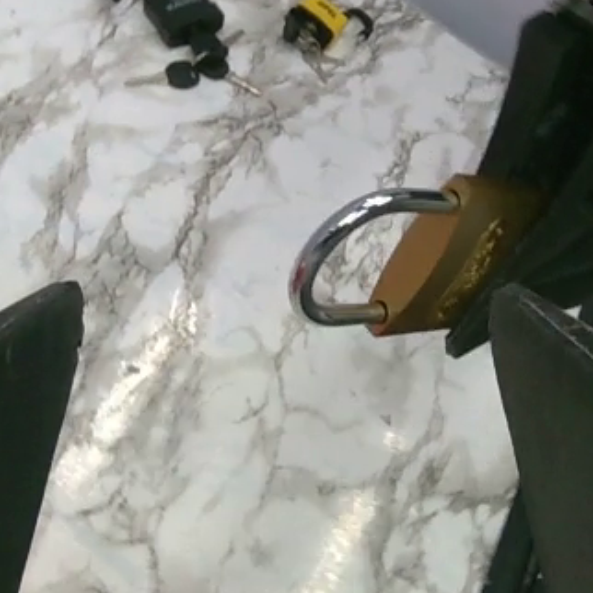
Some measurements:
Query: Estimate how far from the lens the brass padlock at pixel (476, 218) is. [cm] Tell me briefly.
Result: 24.3 centimeters.
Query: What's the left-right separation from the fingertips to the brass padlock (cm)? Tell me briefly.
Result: From here, 6.1 centimeters to the right.
